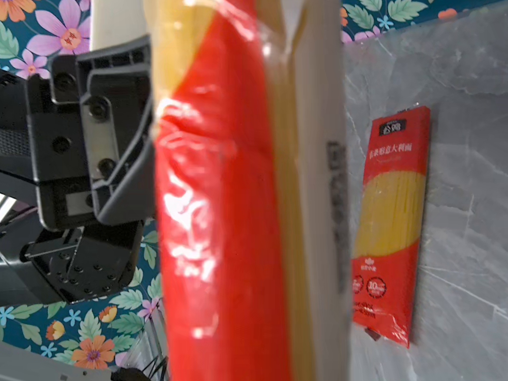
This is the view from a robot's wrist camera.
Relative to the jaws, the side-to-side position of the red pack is 155 millimeters to the right.
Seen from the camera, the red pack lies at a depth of 368 millimeters.
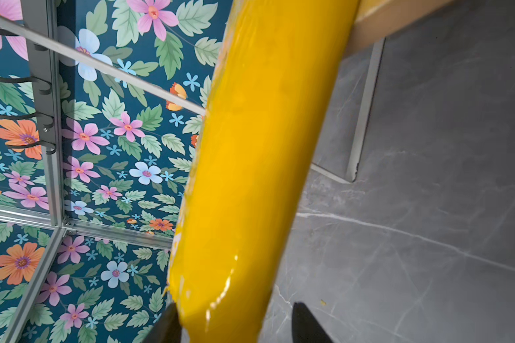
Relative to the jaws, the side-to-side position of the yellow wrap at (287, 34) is 16 millimeters to the right.
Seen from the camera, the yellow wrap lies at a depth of 63 millimeters.
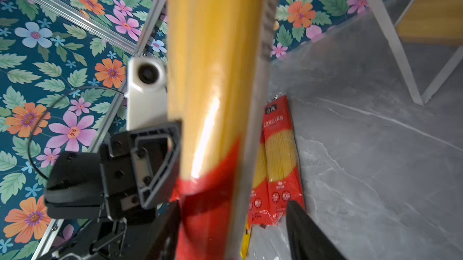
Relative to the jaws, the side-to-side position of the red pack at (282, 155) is 125 millimeters to the right.
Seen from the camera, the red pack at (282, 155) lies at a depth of 411 millimeters.
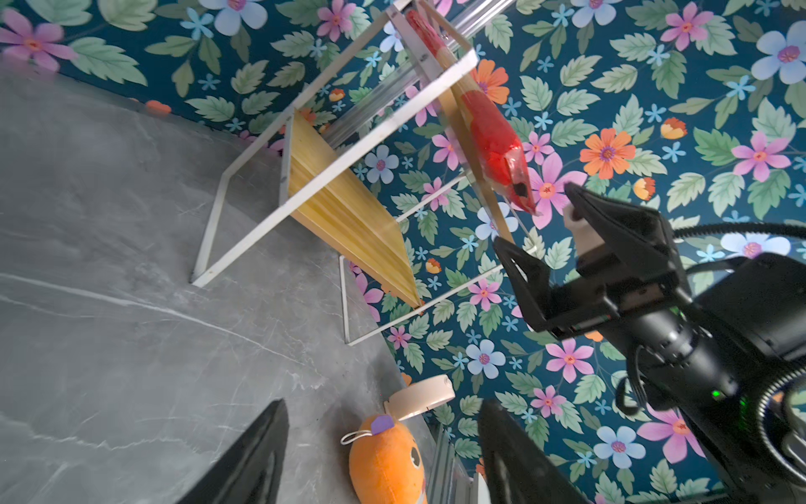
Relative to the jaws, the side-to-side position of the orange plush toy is 4 millimeters to the right.
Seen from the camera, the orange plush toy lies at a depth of 344 millimeters.
